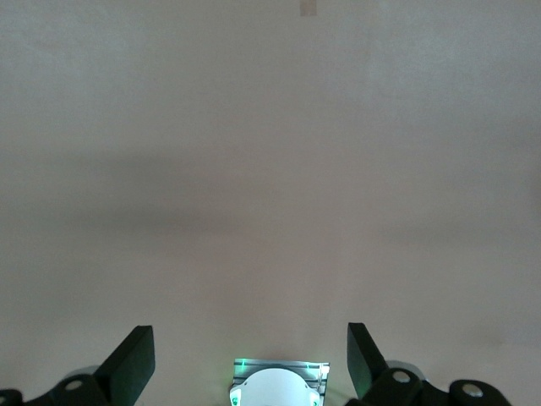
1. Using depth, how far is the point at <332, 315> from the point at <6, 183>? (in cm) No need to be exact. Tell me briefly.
distance from the point at <332, 315> to the point at <6, 183> is roughly 62 cm
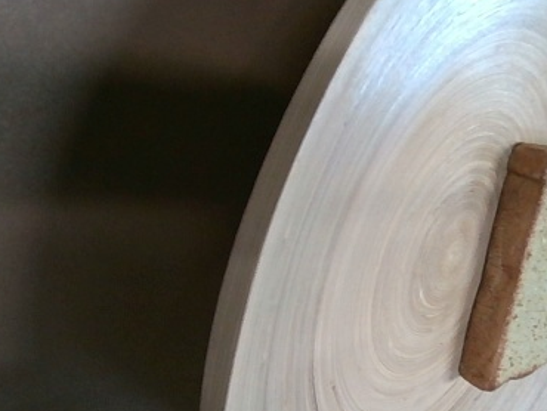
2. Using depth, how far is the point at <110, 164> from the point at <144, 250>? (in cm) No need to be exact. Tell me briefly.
distance from the point at <110, 164> to the point at <144, 250> is roughly 3 cm
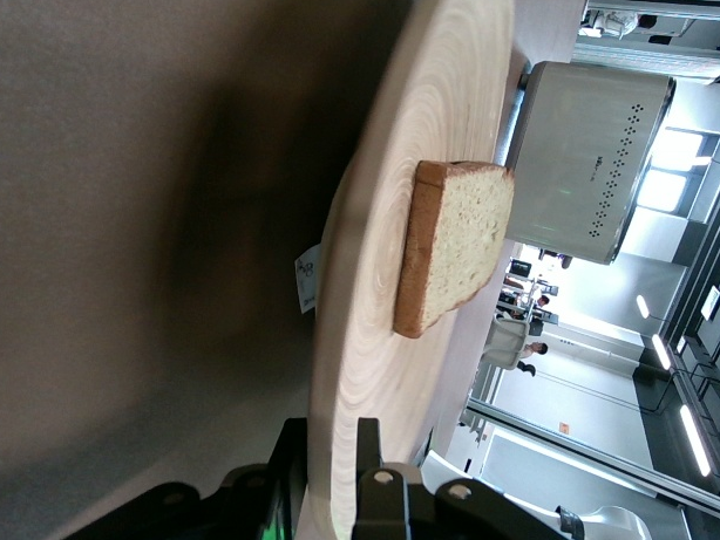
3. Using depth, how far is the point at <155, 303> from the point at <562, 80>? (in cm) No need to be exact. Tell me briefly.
distance from the point at <155, 303> to the point at <562, 80> is roughly 58 cm
